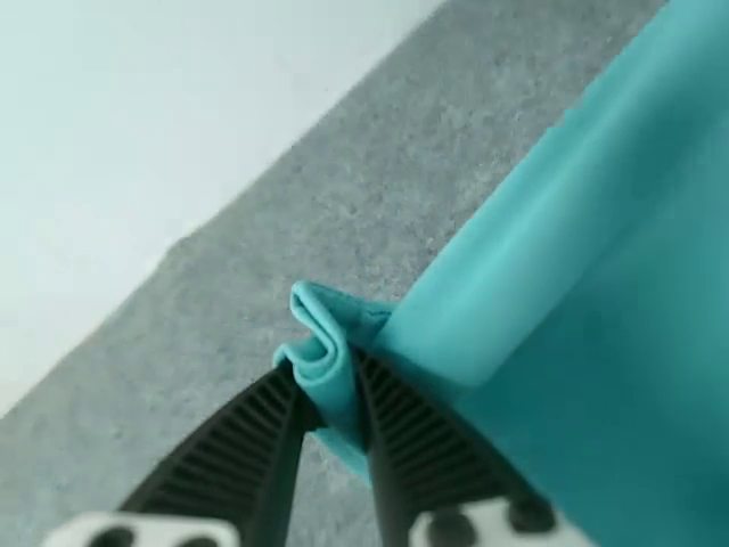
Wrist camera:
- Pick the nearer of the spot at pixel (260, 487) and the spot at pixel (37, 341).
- the spot at pixel (260, 487)
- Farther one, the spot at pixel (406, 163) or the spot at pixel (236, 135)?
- the spot at pixel (236, 135)
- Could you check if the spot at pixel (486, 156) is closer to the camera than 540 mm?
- yep
